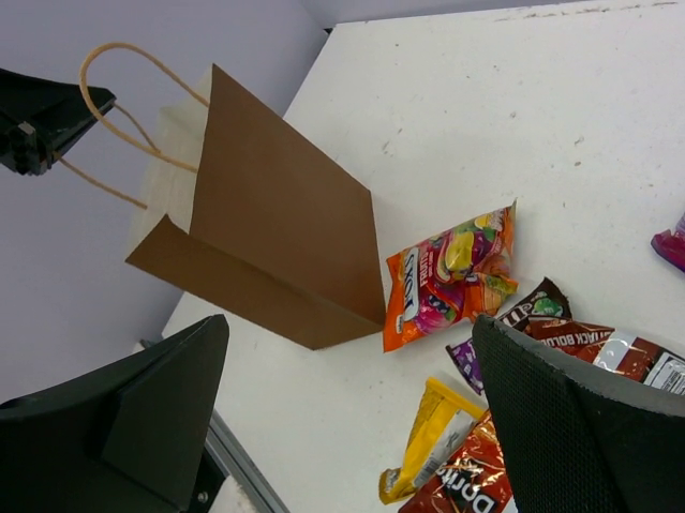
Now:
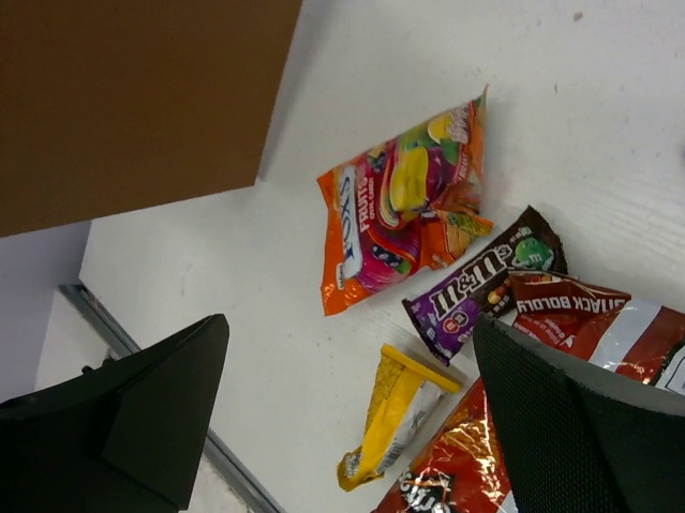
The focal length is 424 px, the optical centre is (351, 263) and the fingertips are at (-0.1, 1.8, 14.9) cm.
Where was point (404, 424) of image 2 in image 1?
[441, 442]
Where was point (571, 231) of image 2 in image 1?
[576, 297]
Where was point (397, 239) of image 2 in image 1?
[448, 291]
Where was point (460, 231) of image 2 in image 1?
[494, 293]
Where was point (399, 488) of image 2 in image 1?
[435, 475]
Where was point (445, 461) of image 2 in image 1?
[476, 449]
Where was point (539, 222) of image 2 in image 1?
[552, 288]
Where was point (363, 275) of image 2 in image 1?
[419, 319]
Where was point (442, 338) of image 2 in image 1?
[476, 372]
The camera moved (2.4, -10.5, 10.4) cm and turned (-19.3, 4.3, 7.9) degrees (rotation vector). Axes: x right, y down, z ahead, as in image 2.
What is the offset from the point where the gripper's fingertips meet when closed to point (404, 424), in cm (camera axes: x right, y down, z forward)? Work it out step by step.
Same point in image 1: (441, 442)
Lens distortion: small
Without the rotation = (441, 442) rotated by (19.3, -4.3, -7.9) degrees = (415, 278)
Disparity in y = 278 - 424 = -146 px
Pixels from centre = 278 - 263 = 15 px
Depth = (focal length * move down - pixels from centre * move ahead) / disparity = (424 * (-10.5) - 15 * 10.4) / (-146) = (-4452 - 156) / (-146) = -4608 / (-146) = 31.6 cm
Right of the camera = (x - centre x) * depth / focal length = (404 - 351) * 31.6 / 424 = 4.0 cm
Down from the camera = (y - centre y) * depth / focal length = (424 - 263) * 31.6 / 424 = 12.0 cm
Offset = (right, down, depth) - fingertips = (4.0, 12.0, 31.6) - (-0.1, 1.8, 14.9) = (4.1, 10.2, 16.7) cm
Would closing now pinch that exact spot? no
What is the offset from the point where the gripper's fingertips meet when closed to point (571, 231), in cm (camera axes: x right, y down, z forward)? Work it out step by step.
Same point in image 1: (576, 297)
Lens distortion: small
Without the rotation = (576, 297) rotated by (19.3, -4.3, -7.9) degrees = (538, 124)
Disparity in y = 124 - 231 = -107 px
Pixels from centre = 124 - 263 = -139 px
Depth = (focal length * move down - pixels from centre * move ahead) / disparity = (424 * (-10.5) - (-139) * 10.4) / (-107) = (-4452 - (-1445.6)) / (-107) = -3006.4 / (-107) = 28.1 cm
Right of the camera: about 14.8 cm
Down from the camera: about -2.1 cm
Offset = (right, down, depth) - fingertips = (14.8, -2.1, 28.1) - (-0.1, 1.8, 14.9) = (14.9, -3.9, 13.2) cm
Would closing now pinch that exact spot? no
